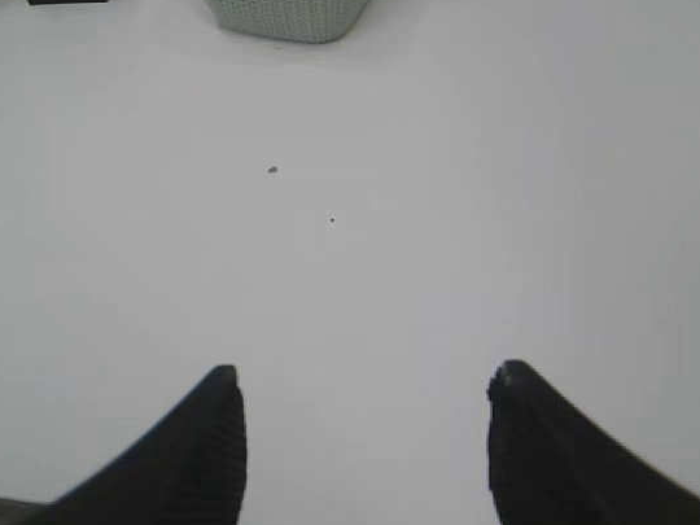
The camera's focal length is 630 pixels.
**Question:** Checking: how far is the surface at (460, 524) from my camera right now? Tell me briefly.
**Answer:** That's 31.2 cm.

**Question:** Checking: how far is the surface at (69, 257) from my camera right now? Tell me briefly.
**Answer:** That's 41.6 cm.

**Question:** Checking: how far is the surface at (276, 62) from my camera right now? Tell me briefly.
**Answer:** That's 52.6 cm.

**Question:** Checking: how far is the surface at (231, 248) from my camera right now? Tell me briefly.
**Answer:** That's 41.6 cm.

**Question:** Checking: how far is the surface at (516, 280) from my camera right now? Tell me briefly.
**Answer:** That's 39.4 cm.

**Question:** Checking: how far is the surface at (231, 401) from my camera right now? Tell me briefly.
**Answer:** That's 10.6 cm.

